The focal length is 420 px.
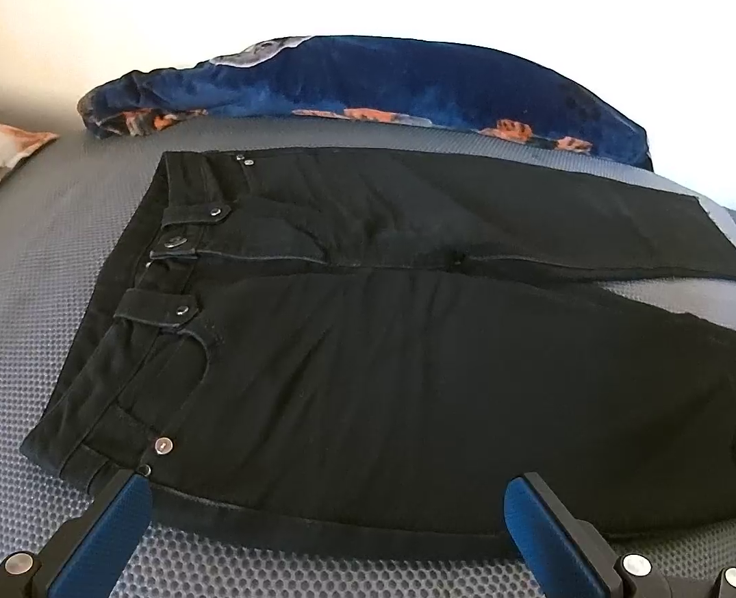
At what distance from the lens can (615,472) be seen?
209 mm

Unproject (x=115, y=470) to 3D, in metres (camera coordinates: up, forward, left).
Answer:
(-0.087, 0.176, 0.130)

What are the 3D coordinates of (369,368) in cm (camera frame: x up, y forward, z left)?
(-4.1, 24.7, -0.1)

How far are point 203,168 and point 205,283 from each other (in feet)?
0.544

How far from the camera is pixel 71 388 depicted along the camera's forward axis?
20.7 centimetres

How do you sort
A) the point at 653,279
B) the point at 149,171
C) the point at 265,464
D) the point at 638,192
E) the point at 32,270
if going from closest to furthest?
1. the point at 265,464
2. the point at 32,270
3. the point at 653,279
4. the point at 149,171
5. the point at 638,192

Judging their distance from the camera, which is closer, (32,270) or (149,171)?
(32,270)

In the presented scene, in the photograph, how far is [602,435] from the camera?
0.748 ft

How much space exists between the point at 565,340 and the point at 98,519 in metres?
0.294

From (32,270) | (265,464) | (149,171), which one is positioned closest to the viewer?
(265,464)

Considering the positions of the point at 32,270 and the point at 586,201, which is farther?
the point at 586,201

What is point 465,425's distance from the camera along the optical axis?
0.742ft

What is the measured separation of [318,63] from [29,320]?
41.7 centimetres

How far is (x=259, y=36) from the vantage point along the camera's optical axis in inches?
19.82

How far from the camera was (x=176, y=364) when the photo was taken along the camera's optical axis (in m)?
0.230

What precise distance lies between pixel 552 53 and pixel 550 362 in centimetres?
49.1

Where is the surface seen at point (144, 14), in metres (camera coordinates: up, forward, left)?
(0.441, 0.459, 0.313)

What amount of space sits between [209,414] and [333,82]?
0.418 m

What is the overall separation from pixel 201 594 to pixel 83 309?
22.9 centimetres

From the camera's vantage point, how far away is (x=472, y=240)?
325 mm

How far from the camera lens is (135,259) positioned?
0.294m

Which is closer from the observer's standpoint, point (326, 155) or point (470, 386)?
point (470, 386)

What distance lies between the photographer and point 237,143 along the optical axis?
0.463m
